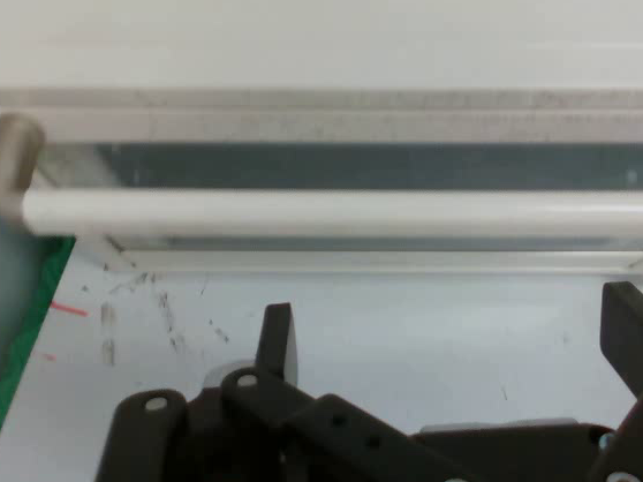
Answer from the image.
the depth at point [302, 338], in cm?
I'd say 62 cm.
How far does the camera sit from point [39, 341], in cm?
63 cm from the camera.
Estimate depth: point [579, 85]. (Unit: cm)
Around 31 cm.
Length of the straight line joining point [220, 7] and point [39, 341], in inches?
~16 in
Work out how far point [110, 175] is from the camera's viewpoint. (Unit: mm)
Maybe 454 mm.
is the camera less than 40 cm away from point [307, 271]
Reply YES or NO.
NO
